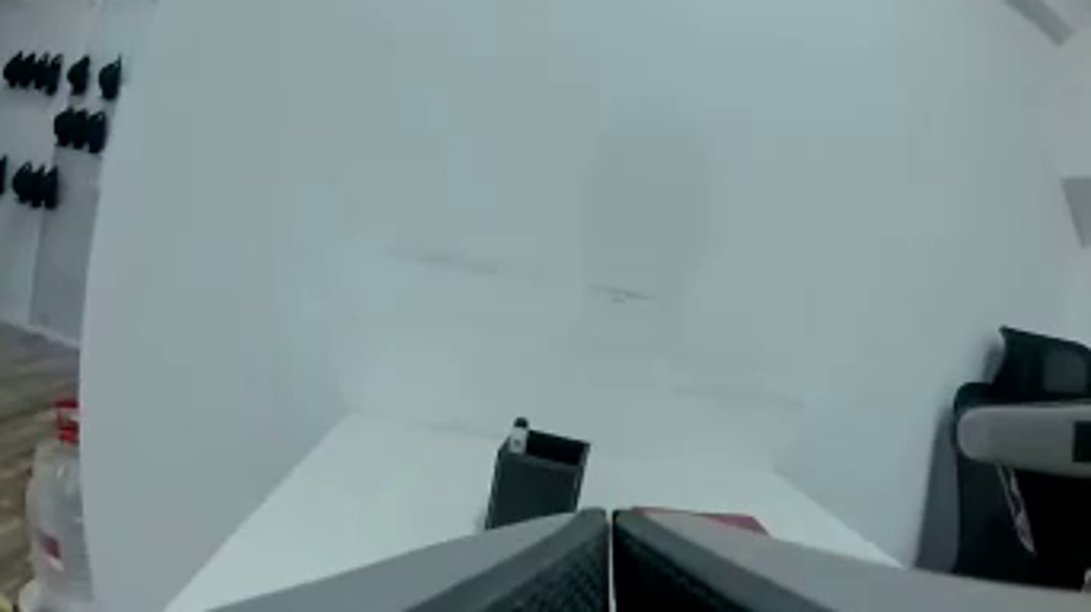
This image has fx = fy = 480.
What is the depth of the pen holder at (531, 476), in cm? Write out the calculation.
Actual size ≈ 8.6 cm
Edges: (496, 471), (580, 488)
Size in pixels = √((580 - 496)² + (488 - 471)²) = 86 px
Depth = focal length × actual size / size in pixels = 480 × 8.6 / 86 = 48.0 cm
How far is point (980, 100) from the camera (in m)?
1.003
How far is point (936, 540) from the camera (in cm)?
100.1
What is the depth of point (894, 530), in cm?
96.6
